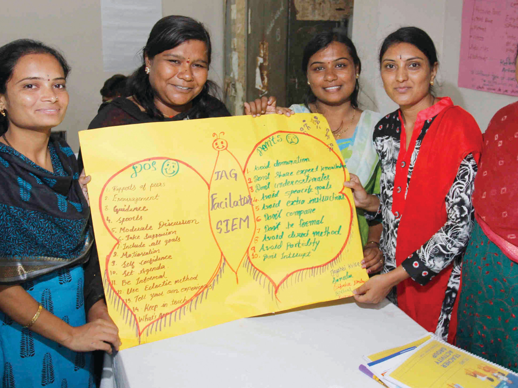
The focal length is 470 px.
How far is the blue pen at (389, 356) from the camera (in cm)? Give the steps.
Opposite edges: (368, 365), (416, 347)
Actual size across the line of sight: about 13.1 cm
Apparent size = sqrt((416 - 368)^2 + (365 - 347)^2) = 51 px
Distance from the camera = focal length * actual size / apparent size = 470 * 13.1 / 51 = 120.7 cm
